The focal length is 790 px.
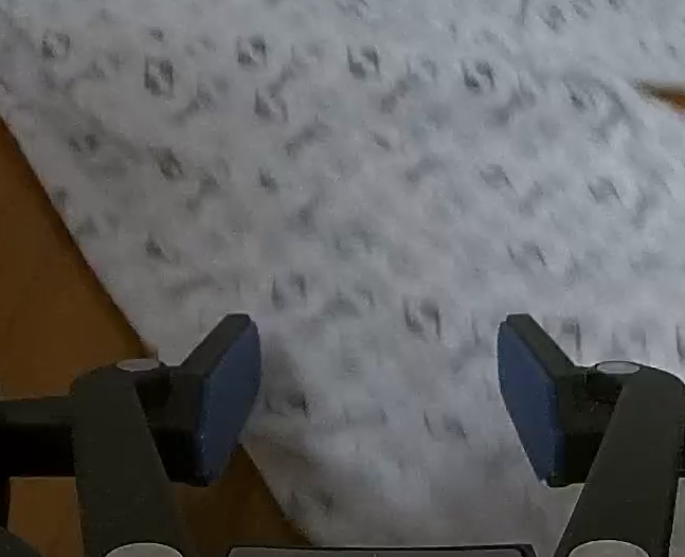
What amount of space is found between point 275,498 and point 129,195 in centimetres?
9.5

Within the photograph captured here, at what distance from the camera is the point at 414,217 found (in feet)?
0.681

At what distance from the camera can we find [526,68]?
0.248 meters

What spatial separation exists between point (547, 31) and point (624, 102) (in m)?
0.064

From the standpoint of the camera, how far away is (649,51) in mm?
283

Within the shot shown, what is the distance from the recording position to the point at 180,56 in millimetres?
246

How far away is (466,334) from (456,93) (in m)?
0.085

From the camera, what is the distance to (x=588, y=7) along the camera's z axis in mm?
299

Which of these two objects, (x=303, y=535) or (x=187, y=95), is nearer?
(x=303, y=535)

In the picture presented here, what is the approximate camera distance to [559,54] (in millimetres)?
264

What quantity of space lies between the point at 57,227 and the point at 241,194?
5.1cm

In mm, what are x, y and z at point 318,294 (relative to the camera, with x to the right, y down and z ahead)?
(-6, 4, 192)

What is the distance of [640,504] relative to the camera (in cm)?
6.7

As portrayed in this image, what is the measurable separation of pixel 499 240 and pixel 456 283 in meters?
0.019

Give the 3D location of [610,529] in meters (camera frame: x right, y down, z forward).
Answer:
(0.023, 0.022, 0.064)

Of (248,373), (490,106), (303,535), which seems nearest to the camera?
(248,373)

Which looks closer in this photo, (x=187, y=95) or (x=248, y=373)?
(x=248, y=373)

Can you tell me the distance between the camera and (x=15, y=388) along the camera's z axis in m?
0.172

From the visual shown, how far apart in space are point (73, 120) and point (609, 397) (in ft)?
0.603

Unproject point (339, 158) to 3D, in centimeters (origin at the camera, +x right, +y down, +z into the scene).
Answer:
(-0.1, -3.3, 21.9)

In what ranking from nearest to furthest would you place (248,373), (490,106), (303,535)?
(248,373), (303,535), (490,106)

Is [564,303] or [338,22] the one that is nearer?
[564,303]

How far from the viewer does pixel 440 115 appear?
0.230 metres
